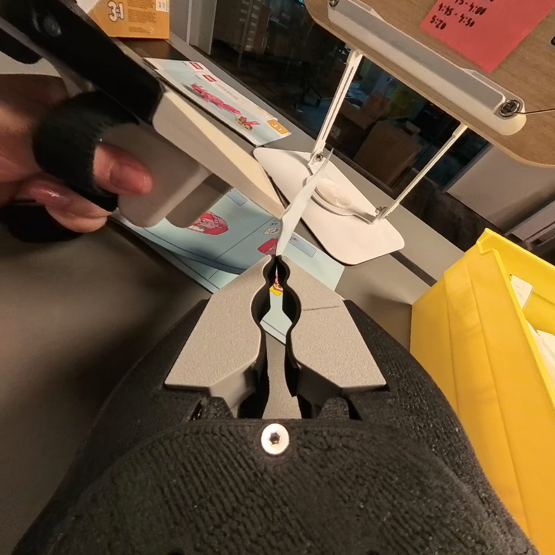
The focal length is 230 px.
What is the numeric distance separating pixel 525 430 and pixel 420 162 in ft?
12.90

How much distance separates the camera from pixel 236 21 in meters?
2.73

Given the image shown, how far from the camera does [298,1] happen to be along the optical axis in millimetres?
3013

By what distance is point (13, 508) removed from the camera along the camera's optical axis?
0.09 meters

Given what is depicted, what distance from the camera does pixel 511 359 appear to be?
0.12m

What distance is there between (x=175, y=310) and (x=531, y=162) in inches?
11.83

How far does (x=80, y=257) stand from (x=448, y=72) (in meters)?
0.31

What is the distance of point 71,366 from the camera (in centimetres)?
12.3

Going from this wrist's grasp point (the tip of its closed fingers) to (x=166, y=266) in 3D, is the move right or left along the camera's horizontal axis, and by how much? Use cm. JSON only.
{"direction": "left", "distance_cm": 8.4}

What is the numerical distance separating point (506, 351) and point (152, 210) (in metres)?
0.20

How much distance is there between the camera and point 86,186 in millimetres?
100

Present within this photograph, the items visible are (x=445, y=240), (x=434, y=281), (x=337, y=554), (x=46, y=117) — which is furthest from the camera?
(x=445, y=240)

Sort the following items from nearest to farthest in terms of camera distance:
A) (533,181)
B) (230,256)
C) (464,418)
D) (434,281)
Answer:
(464,418) < (230,256) < (434,281) < (533,181)

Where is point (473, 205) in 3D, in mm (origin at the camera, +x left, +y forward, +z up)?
(-2626, 3113, 964)

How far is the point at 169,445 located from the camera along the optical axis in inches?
1.93

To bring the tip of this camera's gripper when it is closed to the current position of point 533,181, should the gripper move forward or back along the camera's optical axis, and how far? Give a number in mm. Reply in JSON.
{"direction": "forward", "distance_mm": 2568}

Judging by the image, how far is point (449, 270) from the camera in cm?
22.6

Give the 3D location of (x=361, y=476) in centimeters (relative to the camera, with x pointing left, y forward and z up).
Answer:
(-1.6, 4.5, -3.8)

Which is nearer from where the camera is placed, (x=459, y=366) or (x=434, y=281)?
(x=459, y=366)

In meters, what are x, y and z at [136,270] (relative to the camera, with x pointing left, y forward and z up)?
(0.101, 0.167, 0.005)

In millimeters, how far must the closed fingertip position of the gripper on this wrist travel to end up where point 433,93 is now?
212

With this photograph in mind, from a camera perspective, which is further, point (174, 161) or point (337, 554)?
point (174, 161)

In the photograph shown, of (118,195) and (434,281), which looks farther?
(434,281)

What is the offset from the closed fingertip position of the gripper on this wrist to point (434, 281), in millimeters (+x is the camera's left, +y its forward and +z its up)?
(-213, 163, -19)

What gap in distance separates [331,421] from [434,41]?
0.31 meters

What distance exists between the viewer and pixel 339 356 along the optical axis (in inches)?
2.85

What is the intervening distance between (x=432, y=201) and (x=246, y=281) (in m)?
3.33
